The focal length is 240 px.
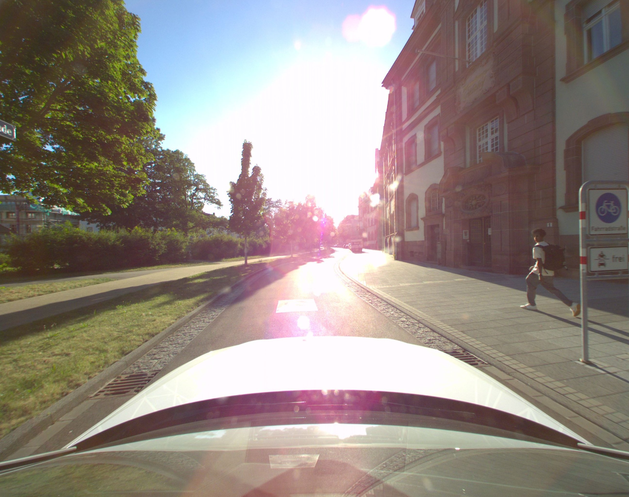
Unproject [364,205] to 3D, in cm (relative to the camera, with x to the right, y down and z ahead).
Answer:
(1488, -1330, 7673)

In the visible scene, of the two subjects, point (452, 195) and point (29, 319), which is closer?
point (29, 319)

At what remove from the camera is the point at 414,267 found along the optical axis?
13087 millimetres

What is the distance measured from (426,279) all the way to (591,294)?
4.22 meters

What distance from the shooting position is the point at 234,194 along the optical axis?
15.9 m

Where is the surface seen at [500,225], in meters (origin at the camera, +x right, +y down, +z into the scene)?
(7.49, -0.87, 9.69)

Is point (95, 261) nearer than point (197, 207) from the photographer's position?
Yes

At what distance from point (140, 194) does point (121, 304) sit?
6.76 meters

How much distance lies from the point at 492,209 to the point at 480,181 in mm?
1324

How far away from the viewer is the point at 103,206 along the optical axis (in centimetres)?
822

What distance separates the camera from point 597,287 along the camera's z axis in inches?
251

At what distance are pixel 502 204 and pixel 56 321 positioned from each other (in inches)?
548

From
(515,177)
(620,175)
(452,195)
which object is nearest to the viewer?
(620,175)

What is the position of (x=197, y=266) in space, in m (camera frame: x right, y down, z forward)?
(-8.67, 1.33, 16.81)

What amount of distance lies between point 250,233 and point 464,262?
1361 centimetres

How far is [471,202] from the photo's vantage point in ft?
37.8

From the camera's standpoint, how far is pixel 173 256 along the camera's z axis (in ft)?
60.1

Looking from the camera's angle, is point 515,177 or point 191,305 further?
point 515,177

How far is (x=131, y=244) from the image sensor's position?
1561cm

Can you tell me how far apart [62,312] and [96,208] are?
14.5ft

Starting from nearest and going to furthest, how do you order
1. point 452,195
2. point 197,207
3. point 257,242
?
1. point 452,195
2. point 257,242
3. point 197,207

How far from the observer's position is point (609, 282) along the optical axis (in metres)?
6.87

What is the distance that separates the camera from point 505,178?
938 cm
